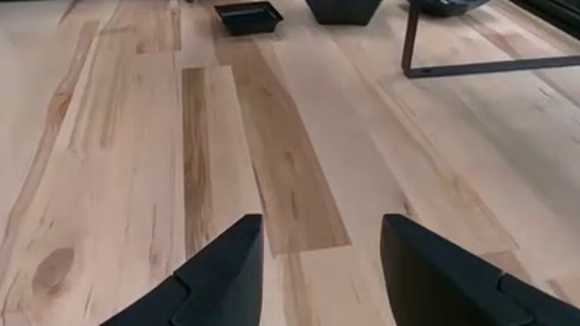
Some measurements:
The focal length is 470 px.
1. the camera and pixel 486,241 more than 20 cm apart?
yes
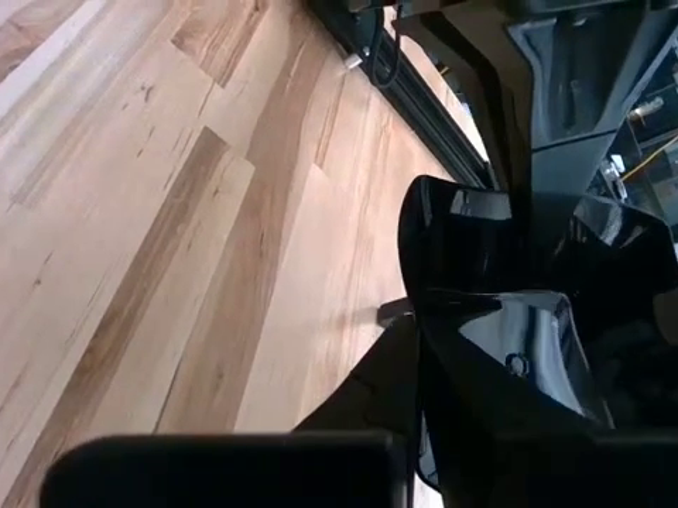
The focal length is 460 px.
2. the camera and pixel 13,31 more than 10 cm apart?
yes
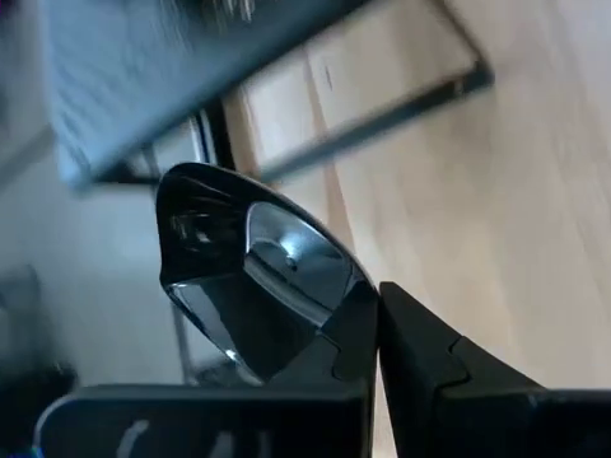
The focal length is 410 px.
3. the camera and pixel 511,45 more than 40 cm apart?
no
